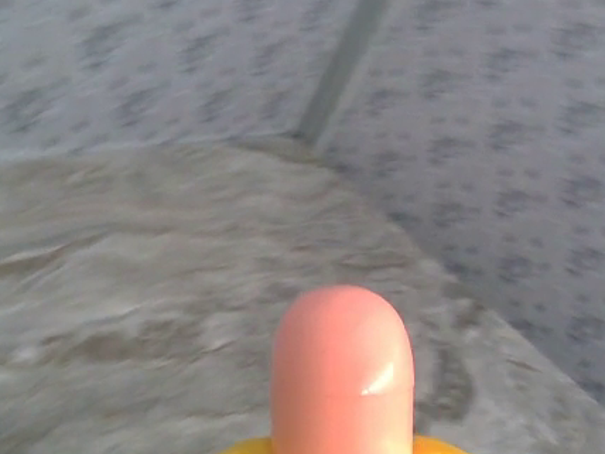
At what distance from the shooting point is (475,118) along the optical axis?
72.4 centimetres

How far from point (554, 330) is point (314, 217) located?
0.351 metres

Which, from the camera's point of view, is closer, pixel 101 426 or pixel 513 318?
pixel 101 426

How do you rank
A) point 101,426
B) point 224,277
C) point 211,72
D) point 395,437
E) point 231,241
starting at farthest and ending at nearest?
1. point 211,72
2. point 231,241
3. point 224,277
4. point 101,426
5. point 395,437

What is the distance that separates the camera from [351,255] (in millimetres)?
629

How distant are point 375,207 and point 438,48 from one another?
0.235 meters

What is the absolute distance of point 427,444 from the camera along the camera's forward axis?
3.14 inches

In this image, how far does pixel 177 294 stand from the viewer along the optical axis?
0.457 metres

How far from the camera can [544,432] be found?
530mm

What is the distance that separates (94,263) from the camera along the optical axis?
44.3 centimetres

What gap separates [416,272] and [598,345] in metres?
0.254

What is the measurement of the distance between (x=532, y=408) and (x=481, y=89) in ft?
1.301

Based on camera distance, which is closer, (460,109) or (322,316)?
(322,316)

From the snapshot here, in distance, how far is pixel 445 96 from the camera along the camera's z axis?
742mm

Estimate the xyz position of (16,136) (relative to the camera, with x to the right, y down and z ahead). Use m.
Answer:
(-0.256, -0.080, 0.509)

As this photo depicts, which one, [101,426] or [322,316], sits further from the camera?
[101,426]

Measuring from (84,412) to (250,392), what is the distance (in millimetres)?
120

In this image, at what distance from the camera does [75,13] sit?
1.566 feet

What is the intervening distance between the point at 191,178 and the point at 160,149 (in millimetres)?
53

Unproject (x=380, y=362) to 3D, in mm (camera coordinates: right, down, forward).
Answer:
(10, 18, 73)

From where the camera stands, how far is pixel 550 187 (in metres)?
0.682

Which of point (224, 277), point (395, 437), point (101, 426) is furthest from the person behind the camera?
point (224, 277)

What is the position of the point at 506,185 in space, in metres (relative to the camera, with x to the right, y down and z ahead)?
(0.265, -0.053, 0.714)
